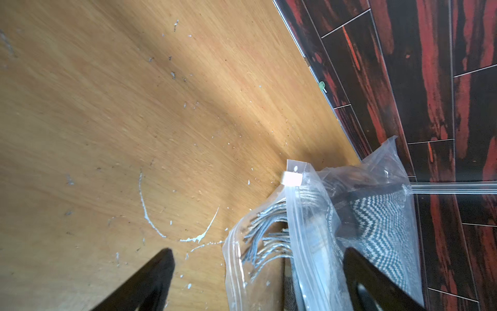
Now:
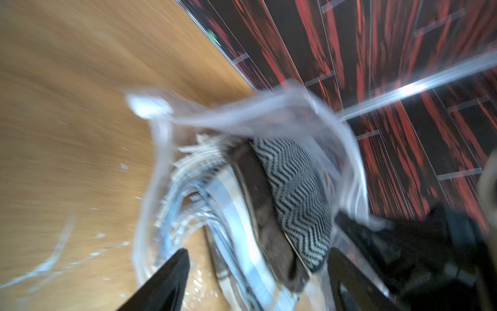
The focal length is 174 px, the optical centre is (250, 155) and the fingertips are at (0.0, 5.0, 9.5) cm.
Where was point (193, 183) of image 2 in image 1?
[291, 217]
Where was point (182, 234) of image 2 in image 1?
[269, 253]
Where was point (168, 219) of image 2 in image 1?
[259, 231]
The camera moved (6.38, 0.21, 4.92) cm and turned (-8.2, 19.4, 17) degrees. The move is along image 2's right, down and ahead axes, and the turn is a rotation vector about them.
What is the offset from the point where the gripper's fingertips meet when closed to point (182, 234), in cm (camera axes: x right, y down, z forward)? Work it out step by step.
Same point in image 1: (269, 253)
Lens distortion: small
Corrected for the turn = (269, 253) rotated by (8.2, -19.4, -17) degrees = (234, 222)
Shift in x = 234 - 182 = 52 px
Pixels from centre = 234 - 250 = -16 px
Depth = (focal length * move right - pixels from centre * move ahead) / shift = (174 * 6.38 - (-16) * 4.92) / 52 = (1110.12 - (-78.72)) / 52 = 1188.84 / 52 = 22.9 cm
Right of the camera: about -9.0 cm
Down from the camera: about 9.7 cm
Offset = (right, down, depth) - fingertips = (-9.0, 9.7, 22.9) - (0.0, 5.0, 9.5) = (-9.0, 4.7, 13.4) cm
Is that point where the fingertips would close? no
